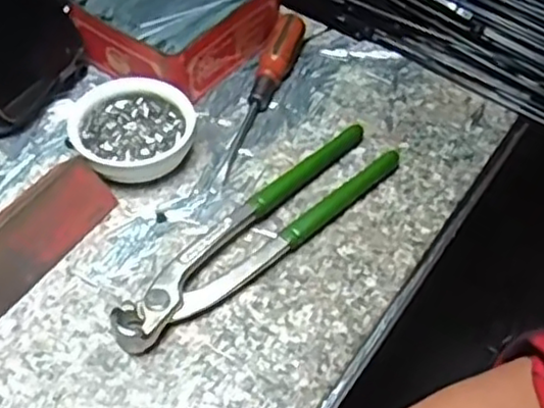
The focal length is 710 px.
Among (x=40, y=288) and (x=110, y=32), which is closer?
(x=40, y=288)

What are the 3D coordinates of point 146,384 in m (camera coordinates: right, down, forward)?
(-0.062, 0.089, 0.351)

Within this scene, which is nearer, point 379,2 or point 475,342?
point 379,2

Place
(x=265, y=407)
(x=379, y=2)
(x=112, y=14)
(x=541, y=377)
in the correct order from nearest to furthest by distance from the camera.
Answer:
(x=541, y=377) < (x=265, y=407) < (x=112, y=14) < (x=379, y=2)

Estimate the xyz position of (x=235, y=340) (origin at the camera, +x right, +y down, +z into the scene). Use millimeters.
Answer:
(-19, 71, 368)

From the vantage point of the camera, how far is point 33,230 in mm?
391

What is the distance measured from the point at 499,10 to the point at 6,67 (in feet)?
1.144

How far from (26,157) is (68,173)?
5.1 cm

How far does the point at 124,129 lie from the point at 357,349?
7.87 inches

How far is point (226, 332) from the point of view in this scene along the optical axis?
37.1 cm

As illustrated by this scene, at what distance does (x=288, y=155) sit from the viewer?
1.484 ft

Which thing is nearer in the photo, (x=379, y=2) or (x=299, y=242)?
(x=299, y=242)

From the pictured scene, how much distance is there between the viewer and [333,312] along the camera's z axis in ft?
1.246

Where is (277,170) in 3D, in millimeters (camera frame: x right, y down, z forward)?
(3, -21, 442)

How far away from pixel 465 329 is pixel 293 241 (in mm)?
611

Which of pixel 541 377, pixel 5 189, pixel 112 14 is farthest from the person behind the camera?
pixel 112 14

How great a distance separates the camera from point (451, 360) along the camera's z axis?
944mm

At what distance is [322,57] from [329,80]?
0.083 feet

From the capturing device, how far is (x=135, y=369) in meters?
0.356

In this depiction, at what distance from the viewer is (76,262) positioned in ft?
1.299

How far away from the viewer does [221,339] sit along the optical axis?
369mm

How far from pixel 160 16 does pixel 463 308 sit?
2.041 ft

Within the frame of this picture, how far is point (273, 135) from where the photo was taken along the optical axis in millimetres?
464
